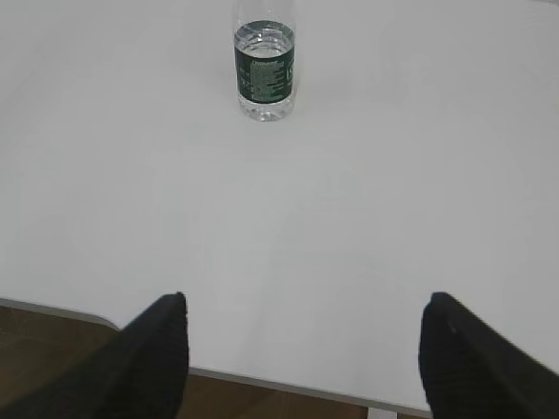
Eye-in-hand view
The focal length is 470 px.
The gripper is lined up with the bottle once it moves 2.8cm to the left and 5.3cm up.
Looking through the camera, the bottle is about 41.3cm away.
